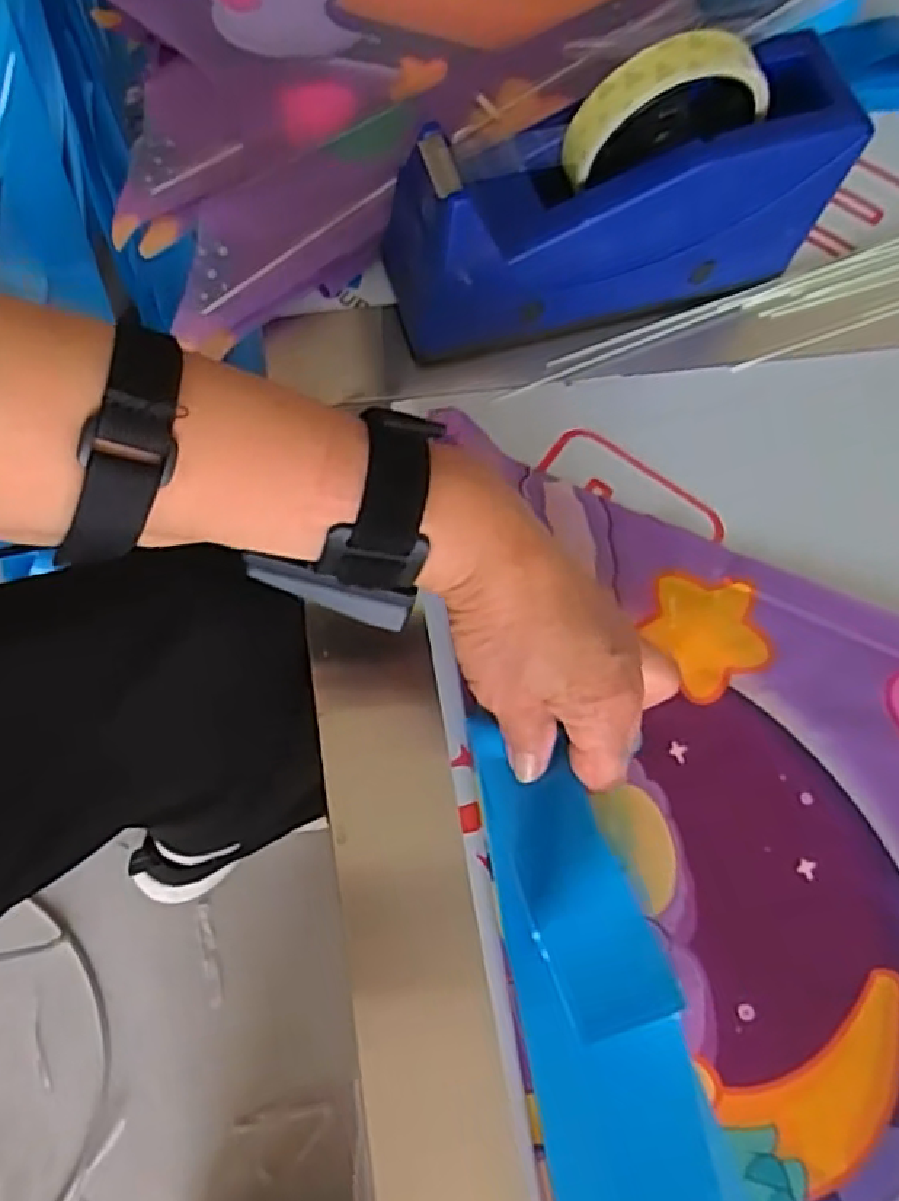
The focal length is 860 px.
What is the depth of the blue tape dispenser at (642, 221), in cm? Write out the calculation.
Opposite edges: (382, 264), (872, 129)
True size ≈ 23.7 cm
Apparent size = √((872 - 382)² + (264 - 129)²) = 508 px
Depth = focal length × true size / apparent size = 860 × 23.7 / 508 = 40.1 cm
